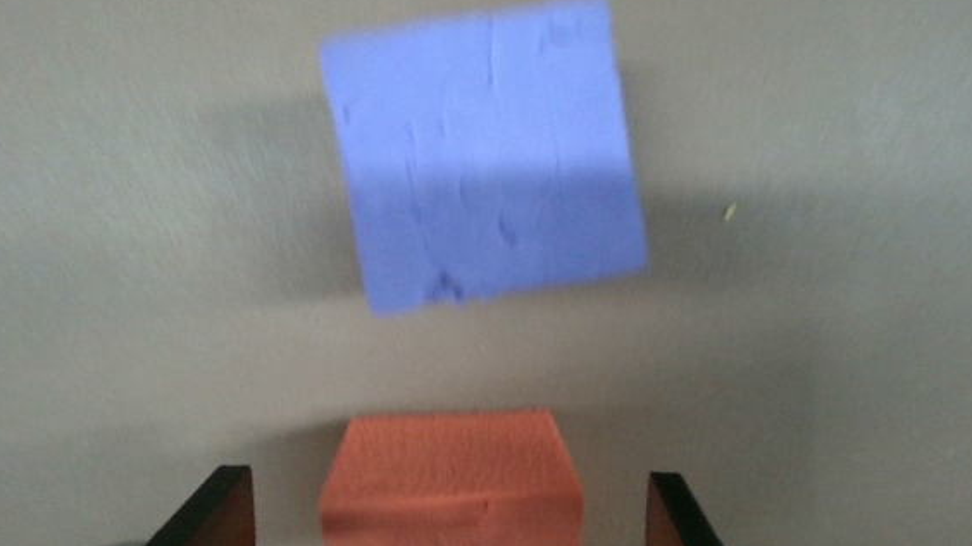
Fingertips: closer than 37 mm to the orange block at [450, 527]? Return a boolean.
true

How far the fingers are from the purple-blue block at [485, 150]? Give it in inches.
3.5 in

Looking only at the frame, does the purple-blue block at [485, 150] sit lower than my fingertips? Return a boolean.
false

